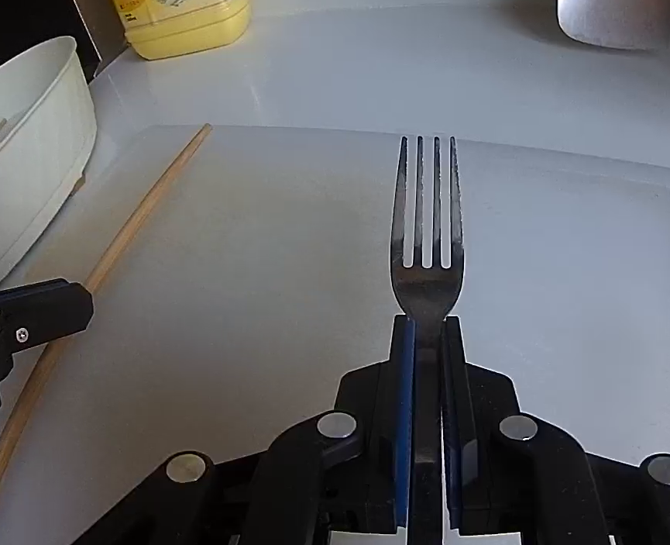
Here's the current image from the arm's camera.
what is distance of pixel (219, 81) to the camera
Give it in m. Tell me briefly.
Estimated at 0.355 m.

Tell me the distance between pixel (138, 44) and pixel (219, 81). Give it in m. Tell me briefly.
That's roughly 0.144 m.

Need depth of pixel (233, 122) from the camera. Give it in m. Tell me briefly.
Estimated at 0.306 m.

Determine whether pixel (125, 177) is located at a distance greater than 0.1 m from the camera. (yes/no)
Yes.

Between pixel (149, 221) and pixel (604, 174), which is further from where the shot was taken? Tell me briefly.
Pixel (149, 221).

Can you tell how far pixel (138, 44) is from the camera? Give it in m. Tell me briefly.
About 0.414 m.

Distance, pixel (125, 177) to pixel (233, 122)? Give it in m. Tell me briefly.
Somewhere around 0.082 m.

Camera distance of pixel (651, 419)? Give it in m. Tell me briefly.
Estimated at 0.124 m.

